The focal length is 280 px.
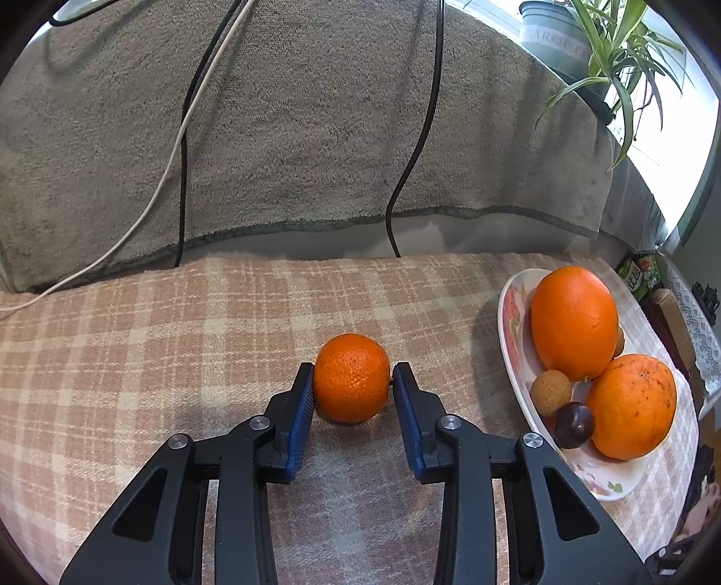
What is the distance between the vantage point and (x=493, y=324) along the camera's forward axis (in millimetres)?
179

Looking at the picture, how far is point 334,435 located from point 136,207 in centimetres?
18.2

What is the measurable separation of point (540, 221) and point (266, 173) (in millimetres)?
292

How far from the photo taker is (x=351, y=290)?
0.175 m

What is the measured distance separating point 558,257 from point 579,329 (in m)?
0.237

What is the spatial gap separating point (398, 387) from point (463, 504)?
0.059 meters

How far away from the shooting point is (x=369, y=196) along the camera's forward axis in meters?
0.185

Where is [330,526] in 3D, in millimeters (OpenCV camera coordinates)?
(-10, 92, 83)

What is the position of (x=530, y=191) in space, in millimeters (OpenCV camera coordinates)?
(178, -109, 226)

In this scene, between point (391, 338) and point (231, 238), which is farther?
point (231, 238)

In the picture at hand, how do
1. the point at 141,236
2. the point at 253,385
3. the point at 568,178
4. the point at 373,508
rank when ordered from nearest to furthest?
the point at 373,508 → the point at 253,385 → the point at 141,236 → the point at 568,178

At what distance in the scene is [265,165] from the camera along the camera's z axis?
0.483 ft

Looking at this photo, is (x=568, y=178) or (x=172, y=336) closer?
(x=172, y=336)

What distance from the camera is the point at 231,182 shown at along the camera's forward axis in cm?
14.8

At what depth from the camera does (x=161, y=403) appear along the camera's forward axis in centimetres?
10.0

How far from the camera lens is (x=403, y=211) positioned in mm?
206

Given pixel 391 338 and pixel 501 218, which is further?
pixel 501 218

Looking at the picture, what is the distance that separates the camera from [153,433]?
8.9 cm

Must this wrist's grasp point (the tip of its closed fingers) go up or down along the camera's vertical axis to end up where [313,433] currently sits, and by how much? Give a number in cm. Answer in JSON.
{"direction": "down", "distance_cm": 2.5}

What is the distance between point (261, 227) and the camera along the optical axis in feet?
0.588

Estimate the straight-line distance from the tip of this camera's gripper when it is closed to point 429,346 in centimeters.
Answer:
5.1

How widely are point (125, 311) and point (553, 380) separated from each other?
0.808 ft

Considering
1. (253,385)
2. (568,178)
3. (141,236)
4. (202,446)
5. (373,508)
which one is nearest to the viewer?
(202,446)

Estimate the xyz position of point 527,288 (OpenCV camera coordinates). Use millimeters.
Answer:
(123, -8, 170)

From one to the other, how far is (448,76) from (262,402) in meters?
0.217

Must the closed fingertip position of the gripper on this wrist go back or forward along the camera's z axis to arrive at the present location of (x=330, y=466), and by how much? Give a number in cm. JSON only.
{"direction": "back", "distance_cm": 2.9}

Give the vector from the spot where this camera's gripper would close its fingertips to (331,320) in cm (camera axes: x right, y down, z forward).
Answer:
(-1.3, -2.3, 2.5)
